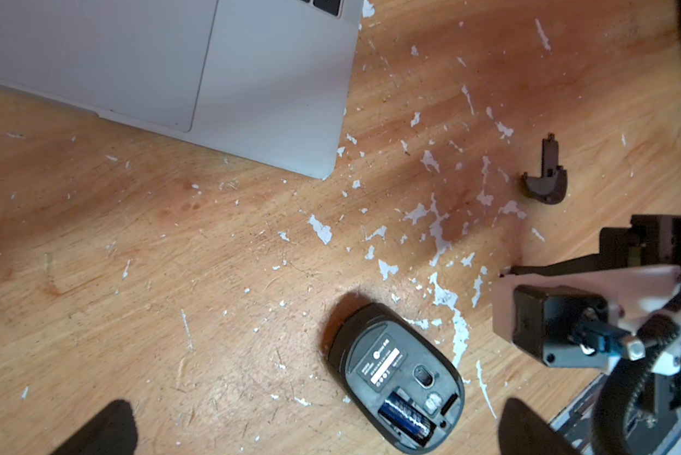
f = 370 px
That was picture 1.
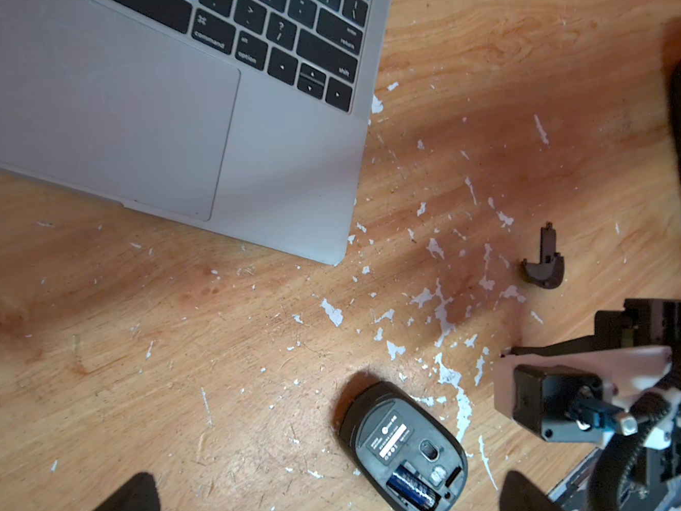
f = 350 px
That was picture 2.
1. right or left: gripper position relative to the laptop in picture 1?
Right
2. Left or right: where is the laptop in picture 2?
Left
